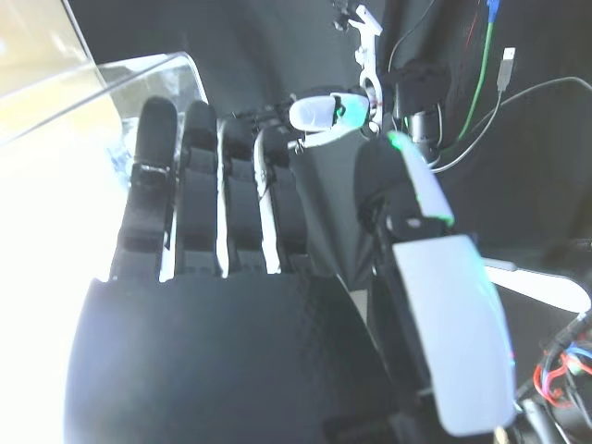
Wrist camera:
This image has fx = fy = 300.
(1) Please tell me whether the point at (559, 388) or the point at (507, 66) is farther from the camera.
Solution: the point at (507, 66)
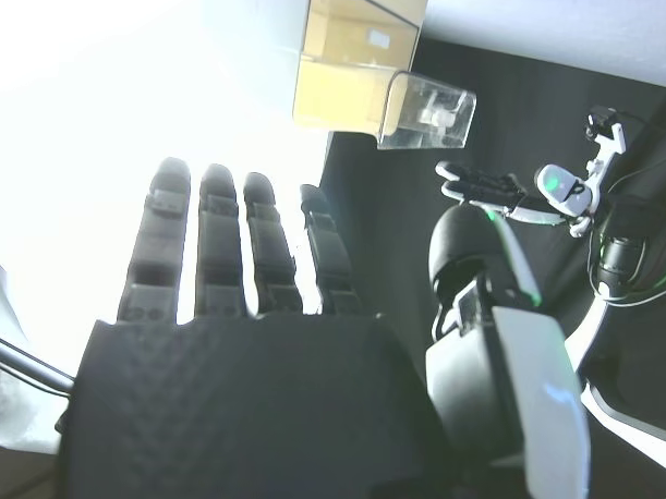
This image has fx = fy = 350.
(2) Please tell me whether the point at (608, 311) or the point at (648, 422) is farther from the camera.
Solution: the point at (608, 311)
